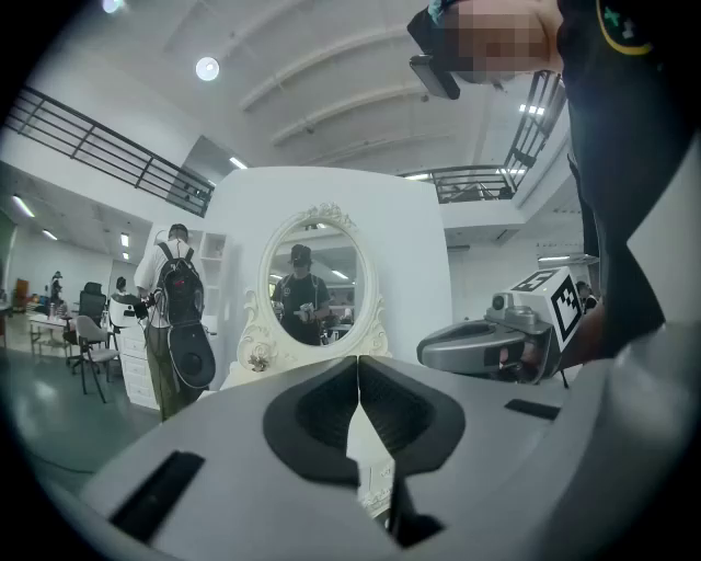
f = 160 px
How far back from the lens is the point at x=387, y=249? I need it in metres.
1.147
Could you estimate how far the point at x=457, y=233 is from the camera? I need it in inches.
114.0
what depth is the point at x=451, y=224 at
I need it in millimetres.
2687
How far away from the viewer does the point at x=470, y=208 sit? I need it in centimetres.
260.1
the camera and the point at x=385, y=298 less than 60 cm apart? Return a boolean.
false
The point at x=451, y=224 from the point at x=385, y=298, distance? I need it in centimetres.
254.2
